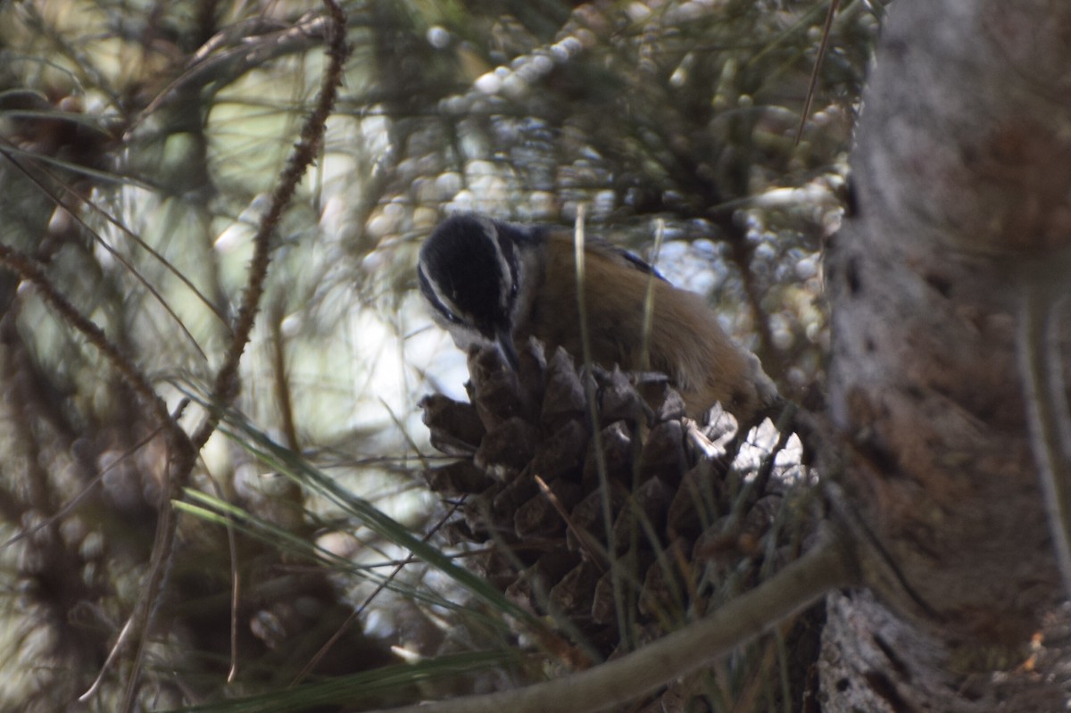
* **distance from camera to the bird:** 41.7 cm
